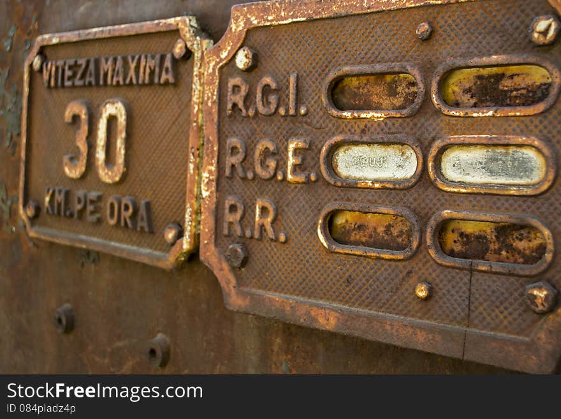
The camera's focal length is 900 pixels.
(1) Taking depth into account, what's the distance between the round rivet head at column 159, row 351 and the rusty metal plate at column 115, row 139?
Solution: roughly 13.8 cm
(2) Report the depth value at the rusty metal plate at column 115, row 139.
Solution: roughly 58.0 cm
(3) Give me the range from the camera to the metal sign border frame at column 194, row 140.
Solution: roughly 53.5 cm
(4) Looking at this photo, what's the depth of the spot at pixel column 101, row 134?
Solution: roughly 58.3 cm
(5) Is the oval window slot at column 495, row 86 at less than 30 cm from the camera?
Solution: no
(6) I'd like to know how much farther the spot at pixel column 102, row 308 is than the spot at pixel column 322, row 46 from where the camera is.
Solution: roughly 12.6 cm
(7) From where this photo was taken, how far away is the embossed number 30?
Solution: roughly 58.3 cm
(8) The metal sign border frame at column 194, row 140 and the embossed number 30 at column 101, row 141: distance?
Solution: roughly 8.0 cm
